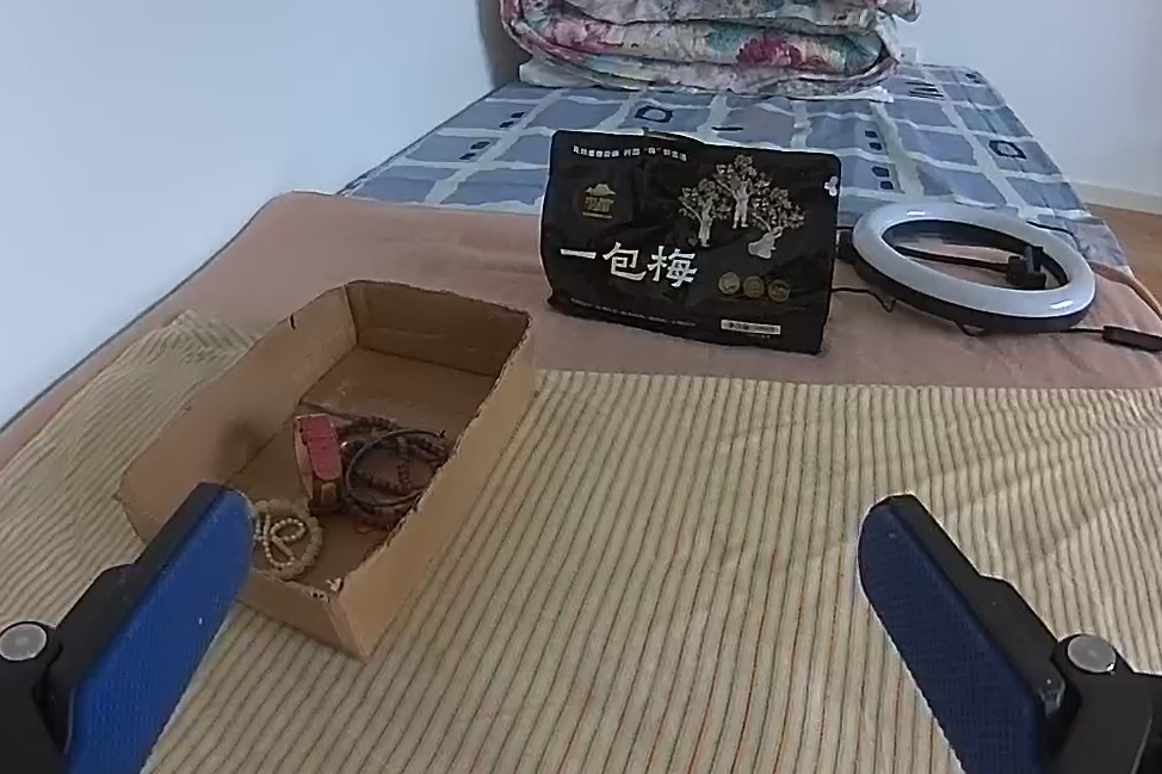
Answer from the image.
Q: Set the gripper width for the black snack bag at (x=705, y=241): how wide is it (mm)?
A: ~152 mm.
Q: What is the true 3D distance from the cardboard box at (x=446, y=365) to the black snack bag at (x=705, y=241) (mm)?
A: ~218 mm.
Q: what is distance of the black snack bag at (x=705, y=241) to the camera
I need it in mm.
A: ~556 mm.
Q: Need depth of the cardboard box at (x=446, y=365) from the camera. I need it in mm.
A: ~546 mm.
